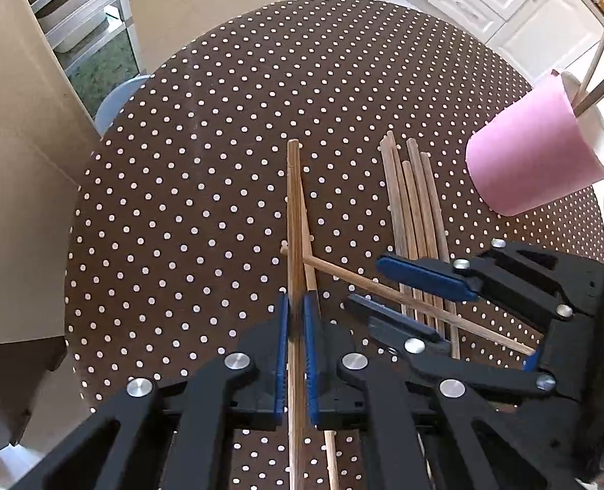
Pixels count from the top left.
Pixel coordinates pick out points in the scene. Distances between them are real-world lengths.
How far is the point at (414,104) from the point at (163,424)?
9.8 inches or so.

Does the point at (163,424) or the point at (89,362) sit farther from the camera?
The point at (89,362) is further away.

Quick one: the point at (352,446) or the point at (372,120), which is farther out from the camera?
The point at (372,120) is further away.

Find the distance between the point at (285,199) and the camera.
Around 7.0 inches.

